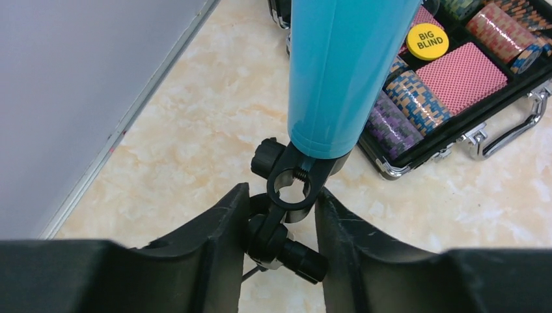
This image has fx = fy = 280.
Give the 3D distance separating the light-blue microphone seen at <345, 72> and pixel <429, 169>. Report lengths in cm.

27.0

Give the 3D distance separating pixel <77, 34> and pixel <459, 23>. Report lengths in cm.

44.5

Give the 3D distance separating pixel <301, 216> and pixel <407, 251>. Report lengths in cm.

6.5

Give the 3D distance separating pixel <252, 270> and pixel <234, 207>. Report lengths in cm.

19.6

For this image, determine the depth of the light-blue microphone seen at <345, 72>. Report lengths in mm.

88

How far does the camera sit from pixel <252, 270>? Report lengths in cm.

27.9

